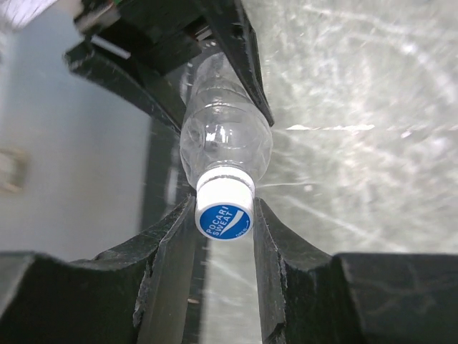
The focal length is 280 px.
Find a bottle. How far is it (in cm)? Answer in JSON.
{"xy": [226, 135], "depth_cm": 16.0}
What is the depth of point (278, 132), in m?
0.406
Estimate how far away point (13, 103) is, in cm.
55.9
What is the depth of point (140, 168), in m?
0.452
